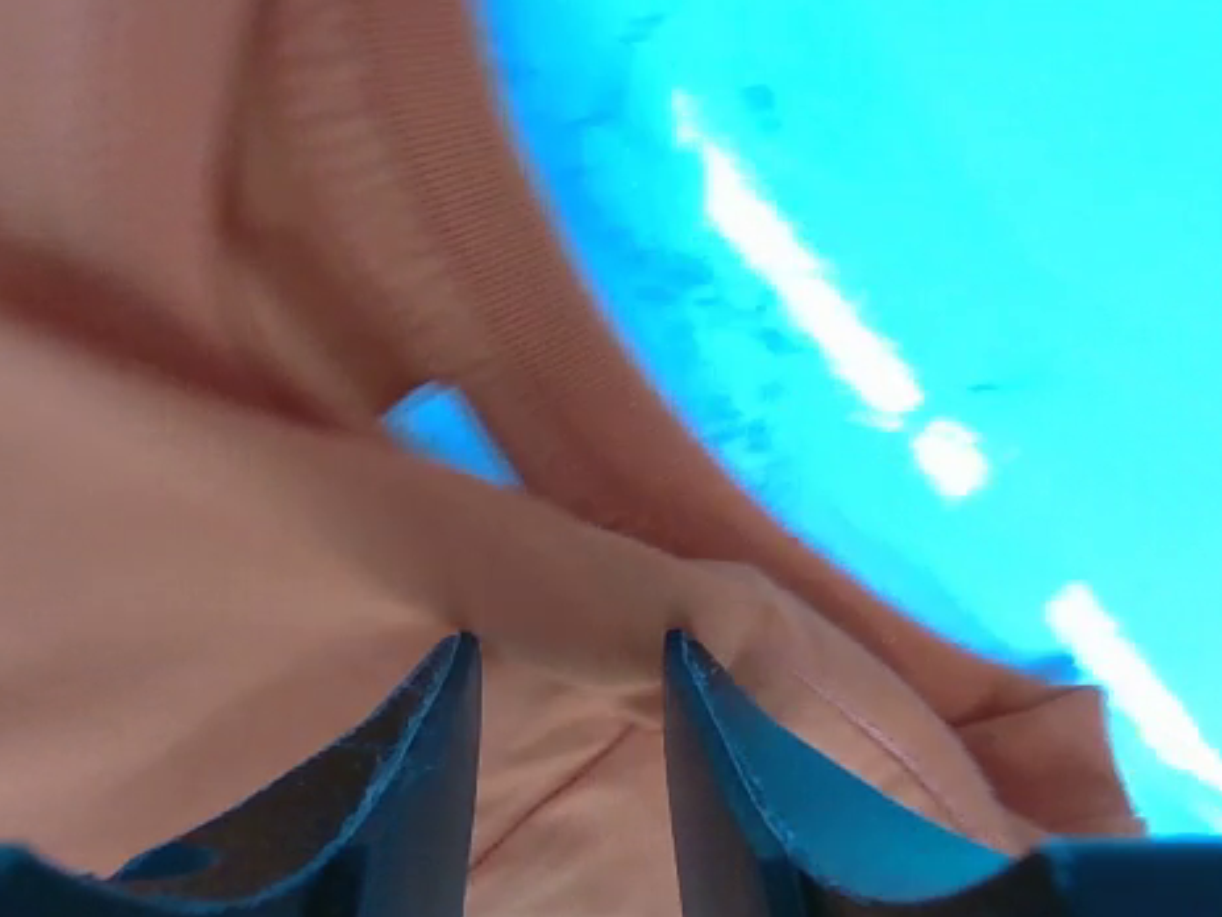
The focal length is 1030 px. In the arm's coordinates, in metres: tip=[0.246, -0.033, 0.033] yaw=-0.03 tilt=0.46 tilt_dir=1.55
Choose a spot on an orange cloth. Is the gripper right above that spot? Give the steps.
Orange cloth: pixel (132, 175)
Spot straight below the gripper: (569, 641)
Error right in the picture ≈ -0.057 m
Error up in the picture ≈ 0.066 m
Picture right, in the arm's axes = (cos(yaw), sin(yaw)) = (cos(-0.03), sin(-0.03)) = (1.000, -0.030)
Picture up, in the arm's axes = (-sin(yaw), cos(yaw)) = (0.030, 1.000)
Move = error right × picture right + error up × picture up = -0.057 × (1.000, -0.030) + 0.066 × (0.030, 1.000) = (-0.055, 0.068) m
Goal = tip + move = (0.246, -0.033) + (-0.055, 0.068) = (0.191, 0.035) m
Length of the move = √((-0.055)² + 0.068²) = 0.087 m
Lined up (within 0.02 m)? 0.087 ≥ 0.02, so no
